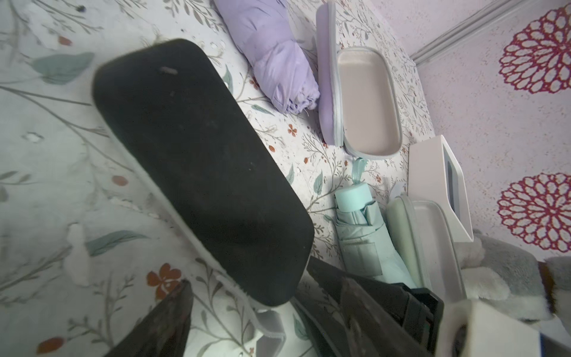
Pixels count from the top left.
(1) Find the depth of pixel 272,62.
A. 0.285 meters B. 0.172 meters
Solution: B.
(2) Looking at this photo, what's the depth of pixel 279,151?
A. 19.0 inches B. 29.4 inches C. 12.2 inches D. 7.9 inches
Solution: D.
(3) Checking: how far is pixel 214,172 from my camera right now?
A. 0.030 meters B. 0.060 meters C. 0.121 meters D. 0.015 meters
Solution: C.
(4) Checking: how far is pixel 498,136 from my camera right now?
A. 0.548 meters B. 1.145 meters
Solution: A.
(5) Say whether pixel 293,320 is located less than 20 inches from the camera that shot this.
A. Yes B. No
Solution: A.
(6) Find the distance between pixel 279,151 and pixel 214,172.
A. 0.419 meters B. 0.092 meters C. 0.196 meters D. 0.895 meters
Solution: B.
